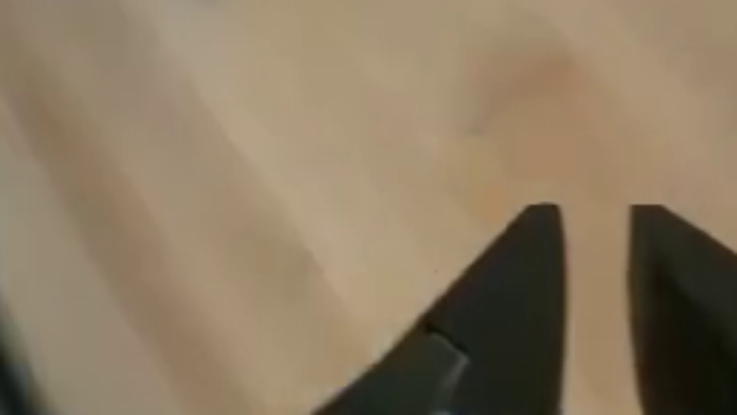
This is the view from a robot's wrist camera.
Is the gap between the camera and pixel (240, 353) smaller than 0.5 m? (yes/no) yes
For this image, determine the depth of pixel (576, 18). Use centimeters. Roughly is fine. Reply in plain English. In this image, the depth of pixel (576, 18) is roughly 18 cm.
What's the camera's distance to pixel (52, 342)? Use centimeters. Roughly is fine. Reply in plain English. The distance between the lens and pixel (52, 342) is 34 cm.
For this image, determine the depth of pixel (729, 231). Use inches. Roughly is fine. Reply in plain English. In this image, the depth of pixel (729, 231) is roughly 7 in.
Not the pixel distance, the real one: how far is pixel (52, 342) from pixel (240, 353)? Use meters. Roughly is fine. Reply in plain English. As the crow flies, pixel (52, 342) to pixel (240, 353) is 0.10 m.
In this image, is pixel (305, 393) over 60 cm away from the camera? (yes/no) no
